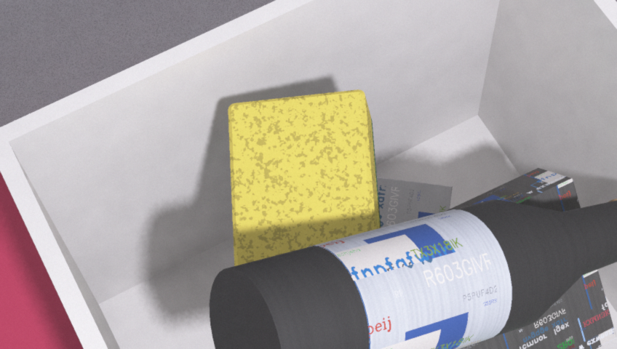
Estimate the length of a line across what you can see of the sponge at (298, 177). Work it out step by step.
Physical size ≈ 7.0 cm
Endpoints: (231, 183), (375, 171)
Size in the image = √((375 − 231)² + (183 − 171)²) = 144 px
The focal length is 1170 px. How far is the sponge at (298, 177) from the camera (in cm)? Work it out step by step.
Distance = focal length × physical size ÷ size in the image = 1170 × 7.0 ÷ 144 = 56.9 cm
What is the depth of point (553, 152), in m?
0.70
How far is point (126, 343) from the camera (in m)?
0.73
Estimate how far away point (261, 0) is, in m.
1.85
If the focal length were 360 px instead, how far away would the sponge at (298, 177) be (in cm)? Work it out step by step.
Distance = focal length × physical size ÷ size in the image = 360 × 7.0 ÷ 144 = 17.5 cm
